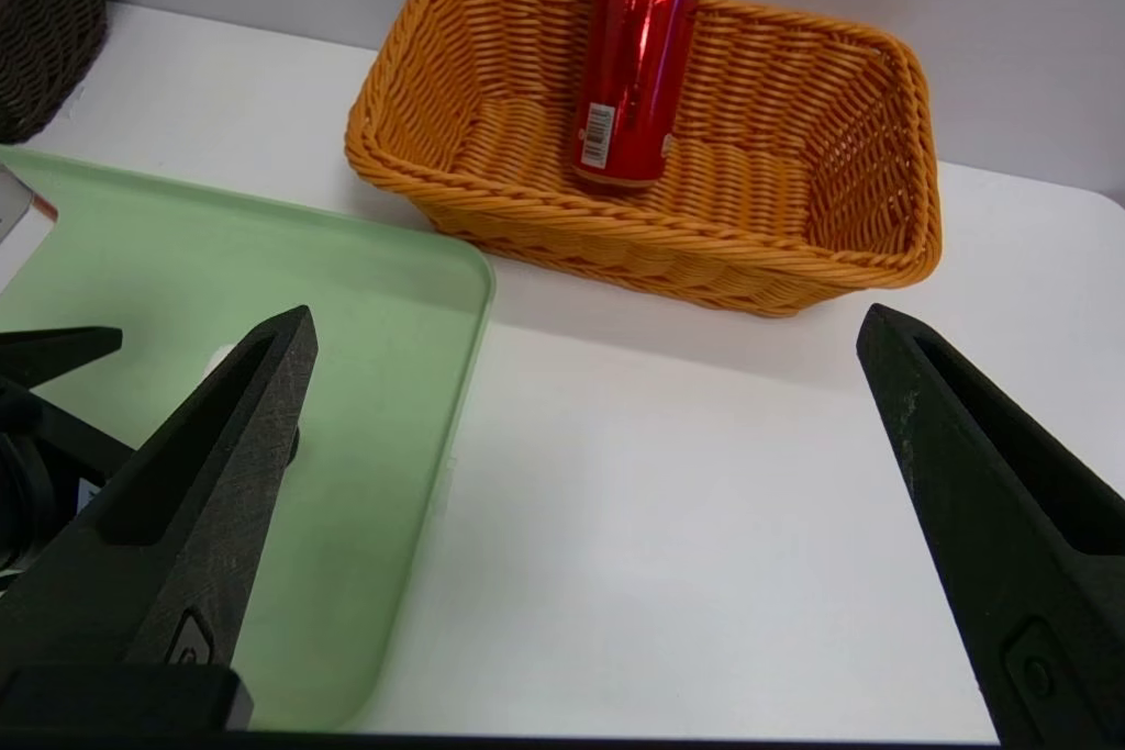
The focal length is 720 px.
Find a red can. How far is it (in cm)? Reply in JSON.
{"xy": [636, 138], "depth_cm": 40.3}
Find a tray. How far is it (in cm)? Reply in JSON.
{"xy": [173, 259], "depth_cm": 41.1}
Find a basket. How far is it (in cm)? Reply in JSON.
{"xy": [788, 219], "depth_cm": 44.2}
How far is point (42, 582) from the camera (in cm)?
6.8
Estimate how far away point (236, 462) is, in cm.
8.7
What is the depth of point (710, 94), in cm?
45.7
